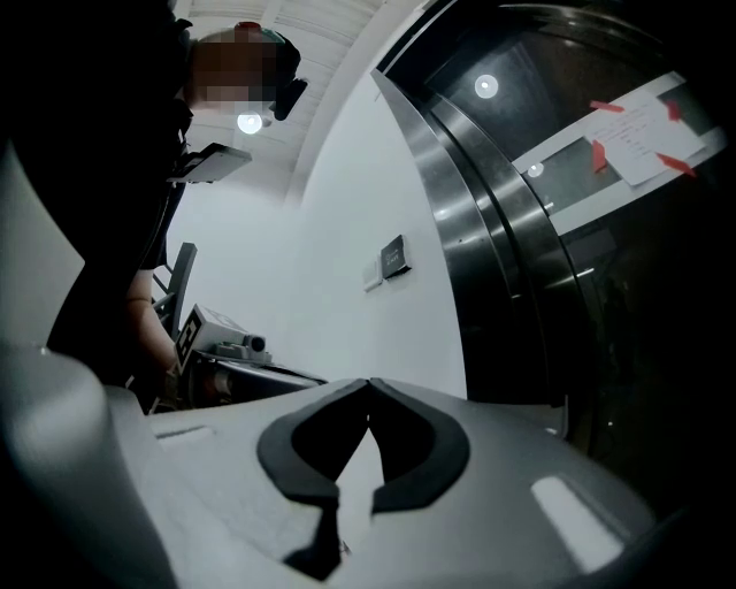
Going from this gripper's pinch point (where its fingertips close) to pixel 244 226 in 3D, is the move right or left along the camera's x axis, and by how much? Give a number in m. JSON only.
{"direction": "left", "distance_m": 1.976}

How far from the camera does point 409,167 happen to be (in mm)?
421

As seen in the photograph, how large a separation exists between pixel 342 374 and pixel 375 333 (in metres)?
0.235

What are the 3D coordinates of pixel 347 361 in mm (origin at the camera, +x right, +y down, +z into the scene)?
(-69, 222, 547)

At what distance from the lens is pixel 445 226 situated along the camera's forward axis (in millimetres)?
254

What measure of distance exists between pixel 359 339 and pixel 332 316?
0.730 ft

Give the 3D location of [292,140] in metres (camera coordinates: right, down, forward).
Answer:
(-1.568, -3.164, 2.713)

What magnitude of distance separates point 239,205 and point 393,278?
330.3cm

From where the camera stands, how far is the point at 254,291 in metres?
2.180

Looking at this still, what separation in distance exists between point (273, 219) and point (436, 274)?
3.145m

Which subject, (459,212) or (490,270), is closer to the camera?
(490,270)

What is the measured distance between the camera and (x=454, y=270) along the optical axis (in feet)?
0.767

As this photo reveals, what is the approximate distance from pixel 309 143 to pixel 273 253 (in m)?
2.251

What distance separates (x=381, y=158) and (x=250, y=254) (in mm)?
2485

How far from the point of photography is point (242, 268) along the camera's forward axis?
2.162 metres

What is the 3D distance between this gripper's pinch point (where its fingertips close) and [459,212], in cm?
26.3

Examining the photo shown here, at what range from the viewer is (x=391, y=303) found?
417 mm

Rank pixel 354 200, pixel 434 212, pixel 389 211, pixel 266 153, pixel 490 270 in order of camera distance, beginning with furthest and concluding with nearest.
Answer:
1. pixel 266 153
2. pixel 354 200
3. pixel 389 211
4. pixel 434 212
5. pixel 490 270

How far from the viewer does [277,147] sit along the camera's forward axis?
268.9 cm

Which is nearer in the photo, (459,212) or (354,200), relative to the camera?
(459,212)

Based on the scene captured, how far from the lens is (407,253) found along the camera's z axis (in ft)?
1.256

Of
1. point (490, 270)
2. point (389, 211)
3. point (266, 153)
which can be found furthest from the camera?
point (266, 153)

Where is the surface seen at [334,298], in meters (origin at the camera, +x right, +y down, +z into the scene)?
(-0.144, 0.018, 0.710)

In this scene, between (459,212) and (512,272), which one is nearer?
(512,272)

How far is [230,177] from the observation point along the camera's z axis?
235.1 cm

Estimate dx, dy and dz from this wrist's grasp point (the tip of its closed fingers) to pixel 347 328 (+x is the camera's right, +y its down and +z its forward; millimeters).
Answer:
(-64, 63, 471)

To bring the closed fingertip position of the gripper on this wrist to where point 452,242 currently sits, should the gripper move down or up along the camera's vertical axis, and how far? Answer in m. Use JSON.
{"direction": "up", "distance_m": 0.132}
